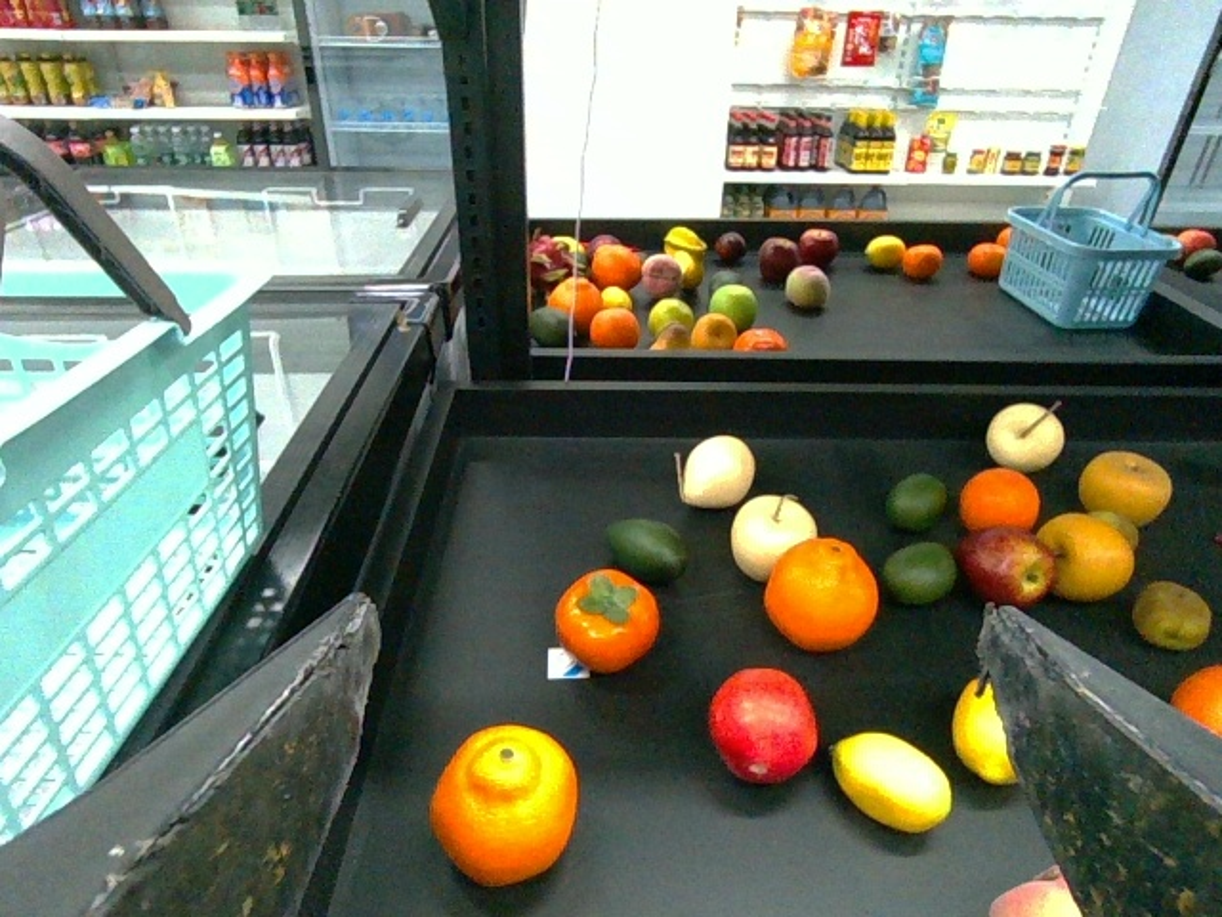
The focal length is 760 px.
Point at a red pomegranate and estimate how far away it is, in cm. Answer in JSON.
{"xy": [760, 721], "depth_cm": 54.2}
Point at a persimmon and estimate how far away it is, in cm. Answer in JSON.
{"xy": [604, 621], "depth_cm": 63.2}
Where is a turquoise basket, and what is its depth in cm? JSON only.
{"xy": [113, 516], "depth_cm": 36.1}
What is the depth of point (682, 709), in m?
0.623
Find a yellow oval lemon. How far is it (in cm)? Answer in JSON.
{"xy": [890, 780], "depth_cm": 53.0}
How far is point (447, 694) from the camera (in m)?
0.636
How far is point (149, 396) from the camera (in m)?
0.378
